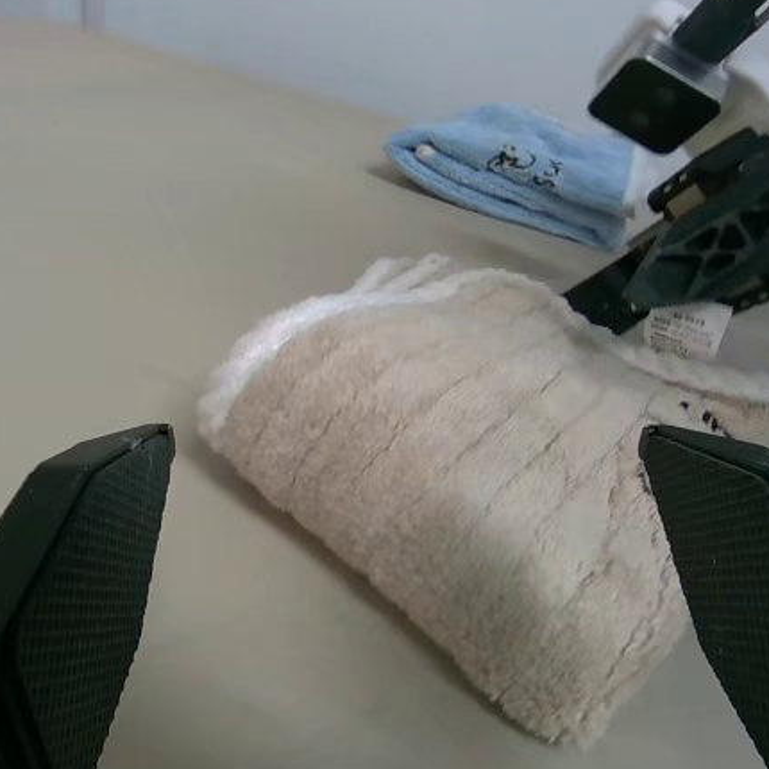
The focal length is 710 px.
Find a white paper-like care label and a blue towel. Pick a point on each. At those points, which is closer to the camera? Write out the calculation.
White paper-like care label: at (682, 329), depth ≈ 24.1 cm
Blue towel: at (507, 163), depth ≈ 41.6 cm
Comparison: 24.1 < 41.6
Answer: white paper-like care label
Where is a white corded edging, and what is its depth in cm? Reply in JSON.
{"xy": [269, 333], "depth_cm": 17.1}
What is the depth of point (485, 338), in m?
0.19
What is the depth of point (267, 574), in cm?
14.4
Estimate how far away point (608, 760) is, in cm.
12.8
